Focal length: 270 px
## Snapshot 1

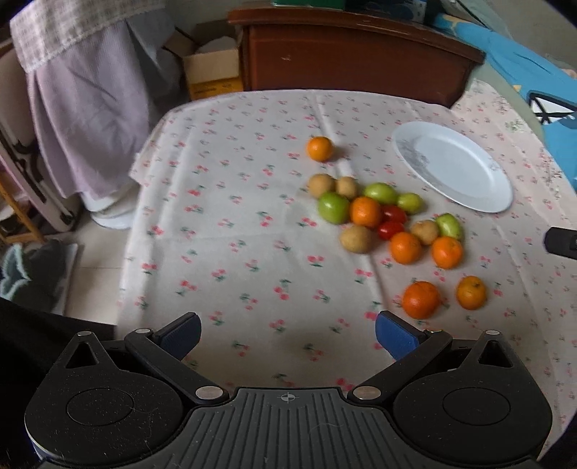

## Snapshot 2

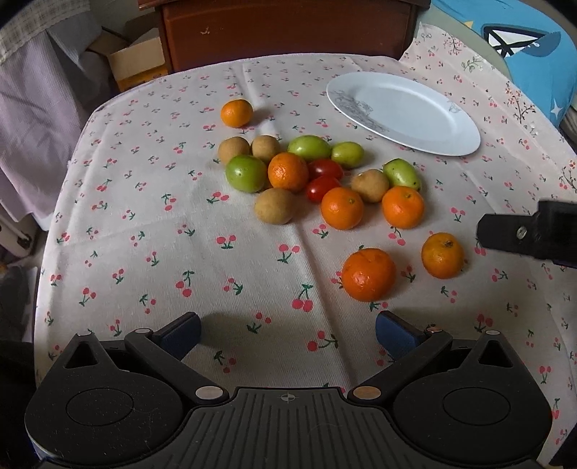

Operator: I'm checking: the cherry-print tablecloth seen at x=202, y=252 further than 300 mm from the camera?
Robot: No.
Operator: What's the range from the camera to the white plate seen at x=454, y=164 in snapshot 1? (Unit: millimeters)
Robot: About 336 mm.
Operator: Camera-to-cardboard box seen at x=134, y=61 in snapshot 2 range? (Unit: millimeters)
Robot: About 384 mm.
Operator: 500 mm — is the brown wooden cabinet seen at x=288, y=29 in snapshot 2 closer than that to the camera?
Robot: Yes.
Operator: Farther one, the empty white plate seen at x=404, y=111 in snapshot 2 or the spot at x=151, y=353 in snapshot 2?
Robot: The empty white plate seen at x=404, y=111 in snapshot 2.
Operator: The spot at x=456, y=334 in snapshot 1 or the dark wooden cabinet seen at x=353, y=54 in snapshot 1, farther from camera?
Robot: The dark wooden cabinet seen at x=353, y=54 in snapshot 1.
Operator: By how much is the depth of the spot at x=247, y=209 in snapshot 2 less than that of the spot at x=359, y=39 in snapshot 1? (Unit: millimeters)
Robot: 144 mm.
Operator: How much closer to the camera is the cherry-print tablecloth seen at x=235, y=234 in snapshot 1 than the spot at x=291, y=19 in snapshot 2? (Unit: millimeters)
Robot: 68 mm.
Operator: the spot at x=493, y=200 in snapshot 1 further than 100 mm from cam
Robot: Yes.
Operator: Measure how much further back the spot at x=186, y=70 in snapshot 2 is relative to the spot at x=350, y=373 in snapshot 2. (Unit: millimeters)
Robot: About 218 mm.
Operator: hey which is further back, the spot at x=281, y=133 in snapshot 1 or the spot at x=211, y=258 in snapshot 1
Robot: The spot at x=281, y=133 in snapshot 1.
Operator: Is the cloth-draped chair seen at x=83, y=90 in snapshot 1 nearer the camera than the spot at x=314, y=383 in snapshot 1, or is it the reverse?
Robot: The spot at x=314, y=383 in snapshot 1.
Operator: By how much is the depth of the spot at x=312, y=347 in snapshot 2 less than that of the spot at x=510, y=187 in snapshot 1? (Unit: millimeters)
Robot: 157 mm.
